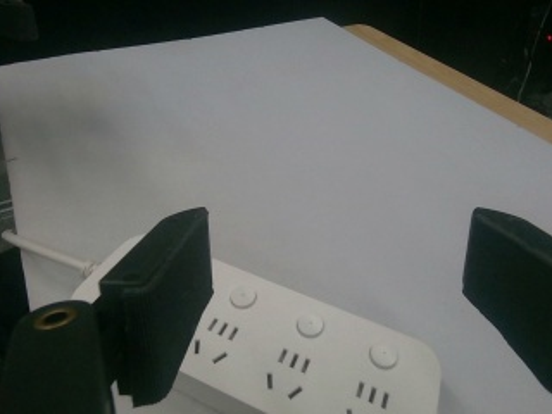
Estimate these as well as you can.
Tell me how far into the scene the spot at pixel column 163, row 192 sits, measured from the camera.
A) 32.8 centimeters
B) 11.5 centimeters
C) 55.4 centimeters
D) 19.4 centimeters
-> A
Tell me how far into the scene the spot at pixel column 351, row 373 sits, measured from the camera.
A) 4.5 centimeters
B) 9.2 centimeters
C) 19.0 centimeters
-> C
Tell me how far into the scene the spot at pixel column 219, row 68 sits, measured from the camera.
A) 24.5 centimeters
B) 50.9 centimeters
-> B
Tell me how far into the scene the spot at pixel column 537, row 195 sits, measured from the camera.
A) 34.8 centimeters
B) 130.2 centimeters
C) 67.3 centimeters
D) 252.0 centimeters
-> A
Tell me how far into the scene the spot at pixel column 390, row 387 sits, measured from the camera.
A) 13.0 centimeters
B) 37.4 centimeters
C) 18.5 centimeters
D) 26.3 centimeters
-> C
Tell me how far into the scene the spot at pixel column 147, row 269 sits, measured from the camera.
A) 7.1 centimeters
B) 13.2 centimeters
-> A
